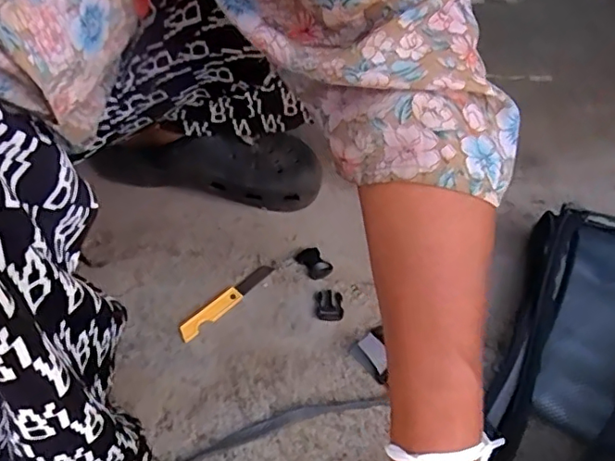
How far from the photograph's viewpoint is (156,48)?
406 millimetres

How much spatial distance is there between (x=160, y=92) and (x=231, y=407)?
27.1 cm

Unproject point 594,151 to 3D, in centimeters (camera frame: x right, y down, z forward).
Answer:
(36.7, -10.1, 71.8)

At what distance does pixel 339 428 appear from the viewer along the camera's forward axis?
1.573 feet

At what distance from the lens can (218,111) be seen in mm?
564

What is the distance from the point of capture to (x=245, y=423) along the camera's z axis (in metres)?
0.475

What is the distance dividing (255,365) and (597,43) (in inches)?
30.60

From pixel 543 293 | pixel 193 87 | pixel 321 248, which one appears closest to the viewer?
pixel 193 87

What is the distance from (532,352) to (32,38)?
17.13 inches

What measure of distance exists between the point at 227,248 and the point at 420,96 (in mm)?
364

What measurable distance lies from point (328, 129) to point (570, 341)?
355 mm

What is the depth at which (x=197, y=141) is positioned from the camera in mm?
578

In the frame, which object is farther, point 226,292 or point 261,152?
point 261,152

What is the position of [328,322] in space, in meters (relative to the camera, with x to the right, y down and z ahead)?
(0.020, 0.089, 0.544)

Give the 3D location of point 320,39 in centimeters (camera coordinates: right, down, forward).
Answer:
(0.7, -10.3, 30.1)

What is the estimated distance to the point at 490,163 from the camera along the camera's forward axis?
27.2 centimetres

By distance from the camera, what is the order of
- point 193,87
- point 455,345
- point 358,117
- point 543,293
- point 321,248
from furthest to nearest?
point 321,248, point 543,293, point 193,87, point 358,117, point 455,345

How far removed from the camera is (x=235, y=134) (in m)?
0.587

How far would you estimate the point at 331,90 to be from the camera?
0.306 meters

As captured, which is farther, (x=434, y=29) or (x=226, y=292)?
(x=226, y=292)

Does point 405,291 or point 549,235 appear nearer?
point 405,291

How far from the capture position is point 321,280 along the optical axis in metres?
0.572

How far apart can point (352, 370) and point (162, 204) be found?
0.285 metres
